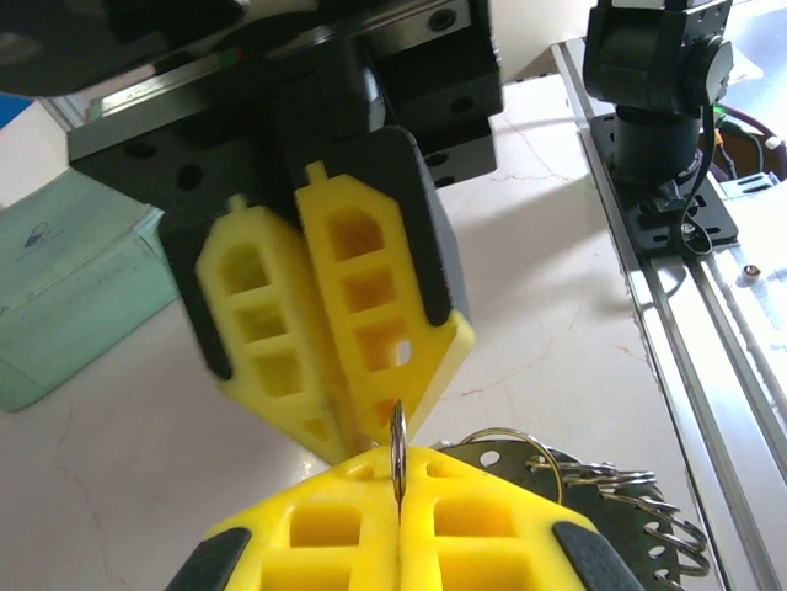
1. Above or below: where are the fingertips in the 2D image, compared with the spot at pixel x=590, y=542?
above
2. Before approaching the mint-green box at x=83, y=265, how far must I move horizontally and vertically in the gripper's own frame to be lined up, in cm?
28.5 left; 9.1 down
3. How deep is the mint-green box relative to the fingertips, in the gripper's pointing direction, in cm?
33.0
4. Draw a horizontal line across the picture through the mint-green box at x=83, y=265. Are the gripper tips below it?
yes
